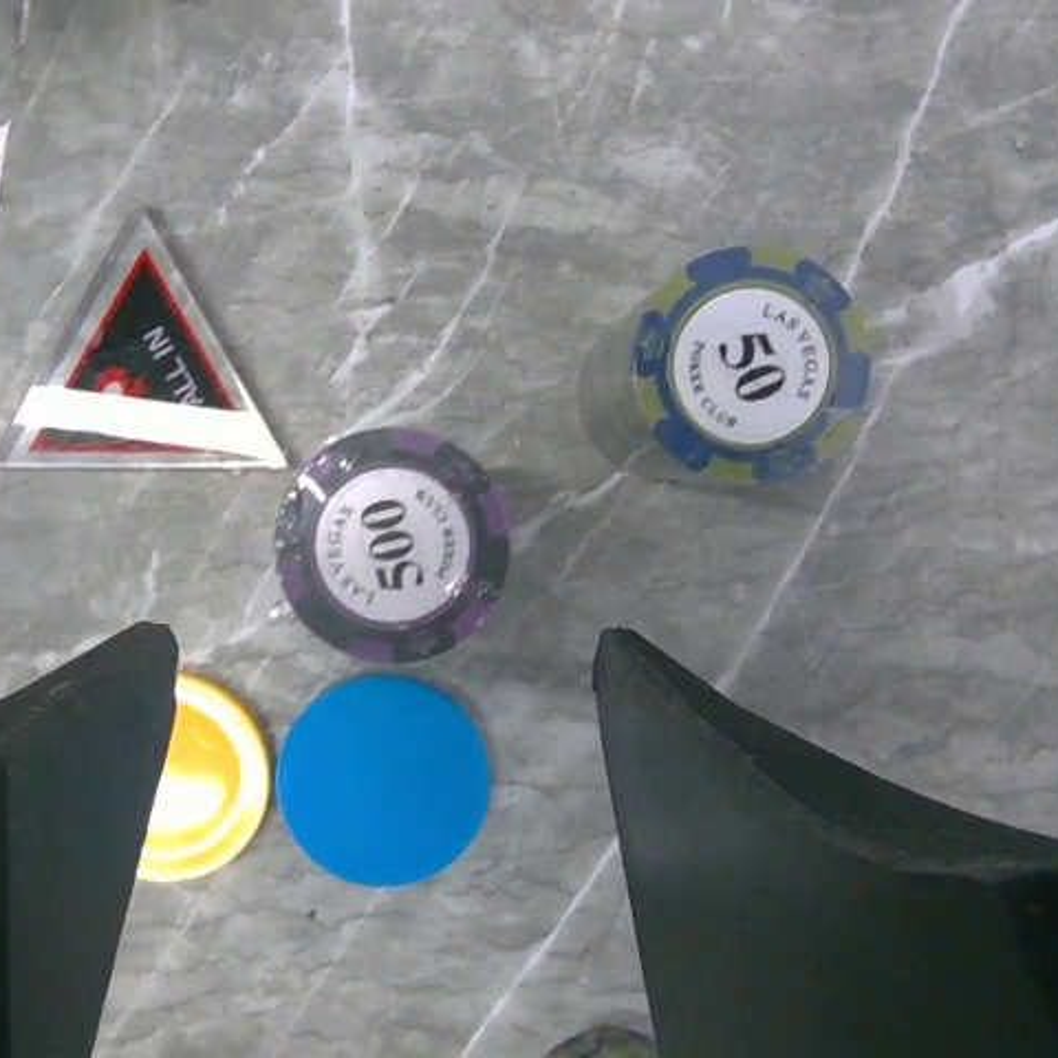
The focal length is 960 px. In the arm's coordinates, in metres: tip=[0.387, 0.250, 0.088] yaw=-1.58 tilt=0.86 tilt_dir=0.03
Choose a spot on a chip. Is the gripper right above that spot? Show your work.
Chip: pixel (395, 519)
Spot straight below the gripper: (386, 634)
Offset right in the image ≈ 0.002 m
Offset up in the image ≈ 0.019 m
Image right, in the arm's axes = (cos(yaw), sin(yaw)) = (cos(-1.58), sin(-1.58)) = (-0.009, -1.000)
Image up, in the arm's axes = (-sin(yaw), cos(yaw)) = (1.000, -0.009)
Move = offset right × image right + offset up × image up = 0.002 × (-0.009, -1.000) + 0.019 × (1.000, -0.009) = (0.019, -0.002) m
Target = tip + move = (0.387, 0.250) + (0.019, -0.002) = (0.406, 0.248) m
Length of the move = √(0.019² + (-0.002)²) = 0.019 m
Lined up (within 0.02 m)? 0.019 < 0.02, so yes
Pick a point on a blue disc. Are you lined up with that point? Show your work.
Blue disc: pixel (382, 772)
Spot straight below the gripper: (386, 634)
Offset right in the image ≈ -0.007 m
Offset up in the image ≈ -0.040 m
Image right, in the arm's axes = (cos(yaw), sin(yaw)) = (cos(-1.58), sin(-1.58)) = (-0.009, -1.000)
Image up, in the arm's axes = (-sin(yaw), cos(yaw)) = (1.000, -0.009)
Move = offset right × image right + offset up × image up = -0.007 × (-0.009, -1.000) + (-0.040) × (1.000, -0.009) = (-0.040, 0.007) m
Target = tip + move = (0.387, 0.250) + (-0.040, 0.007) = (0.347, 0.257) m
Length of the move = √((-0.040)² + 0.007²) = 0.041 m
Lined up (within 0.02 m)? 0.041 ≥ 0.02, so no
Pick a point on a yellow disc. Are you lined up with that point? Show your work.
Yellow disc: pixel (214, 781)
Spot straight below the gripper: (386, 634)
Offset right in the image ≈ -0.047 m
Offset up in the image ≈ -0.042 m
Image right, in the arm's axes = (cos(yaw), sin(yaw)) = (cos(-1.58), sin(-1.58)) = (-0.009, -1.000)
Image up, in the arm's axes = (-sin(yaw), cos(yaw)) = (1.000, -0.009)
Move = offset right × image right + offset up × image up = -0.047 × (-0.009, -1.000) + (-0.042) × (1.000, -0.009) = (-0.042, 0.047) m
Target = tip + move = (0.387, 0.250) + (-0.042, 0.047) = (0.345, 0.297) m
Length of the move = √((-0.042)² + 0.047²) = 0.063 m
Lined up (within 0.02 m)? 0.063 ≥ 0.02, so no
